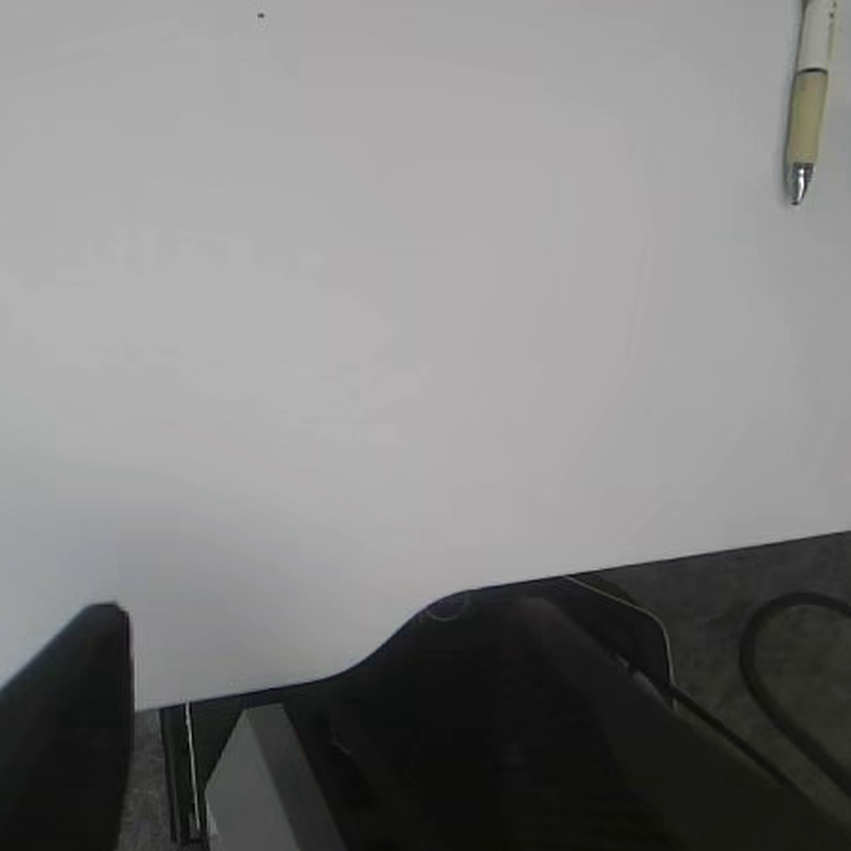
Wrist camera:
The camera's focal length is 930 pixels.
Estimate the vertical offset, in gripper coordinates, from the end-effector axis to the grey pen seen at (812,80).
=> up: 6.6 centimetres
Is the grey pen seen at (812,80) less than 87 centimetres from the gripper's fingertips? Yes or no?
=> yes
